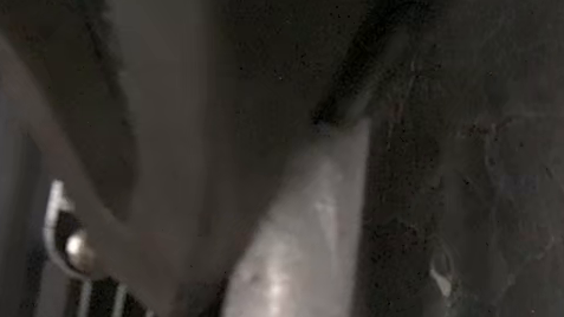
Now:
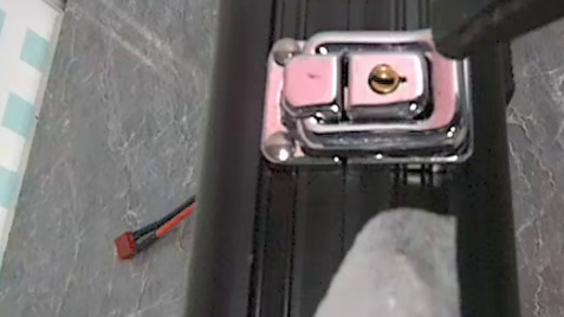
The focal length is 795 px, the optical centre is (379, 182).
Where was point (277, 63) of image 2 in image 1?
moved
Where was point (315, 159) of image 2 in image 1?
moved
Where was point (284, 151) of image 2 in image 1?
moved
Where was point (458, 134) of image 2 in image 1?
moved
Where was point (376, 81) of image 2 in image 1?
moved
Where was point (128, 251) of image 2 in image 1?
out of view
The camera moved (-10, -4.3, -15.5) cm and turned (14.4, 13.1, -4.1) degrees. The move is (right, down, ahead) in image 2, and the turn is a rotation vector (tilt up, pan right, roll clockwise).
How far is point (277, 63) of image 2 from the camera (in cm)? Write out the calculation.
In image 1: it moved, so can't triangulate
Depth by eye ≈ 15.4 cm
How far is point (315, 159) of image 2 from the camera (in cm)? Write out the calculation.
In image 1: it moved, so can't triangulate
Depth by eye ≈ 14.6 cm
